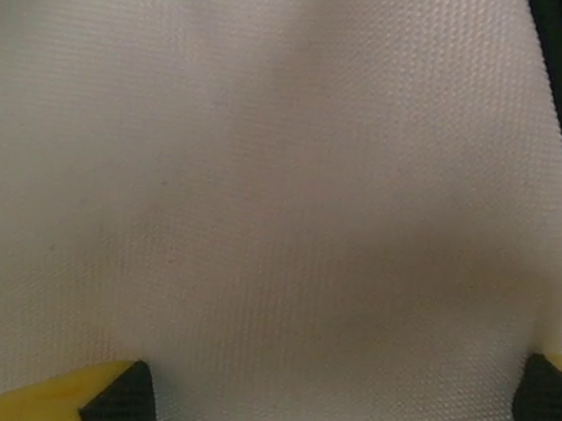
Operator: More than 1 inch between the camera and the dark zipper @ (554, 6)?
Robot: Yes.
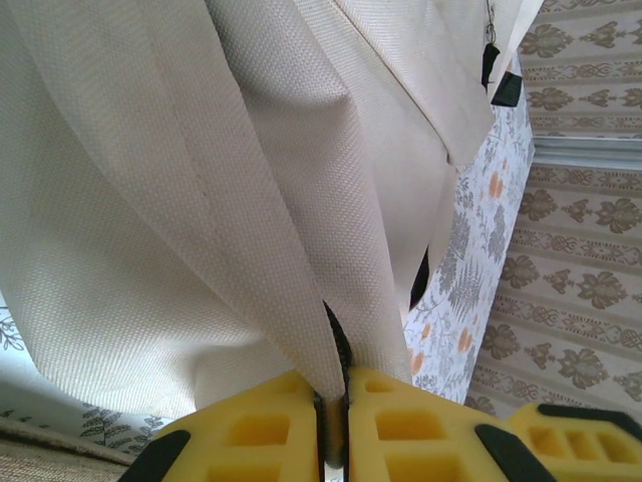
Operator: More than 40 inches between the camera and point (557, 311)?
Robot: No.
